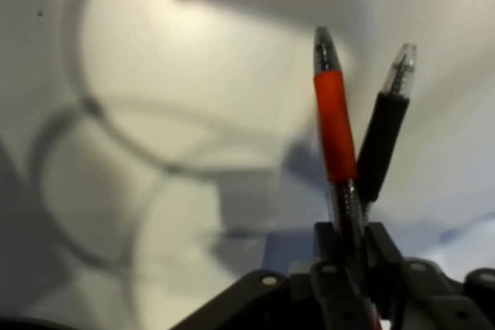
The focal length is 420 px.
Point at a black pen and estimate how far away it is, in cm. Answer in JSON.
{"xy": [383, 140], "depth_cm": 14.8}
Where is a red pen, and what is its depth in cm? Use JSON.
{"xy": [336, 125], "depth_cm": 14.1}
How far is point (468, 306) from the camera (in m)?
0.101
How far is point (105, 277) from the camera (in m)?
0.203
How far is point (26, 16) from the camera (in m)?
0.150
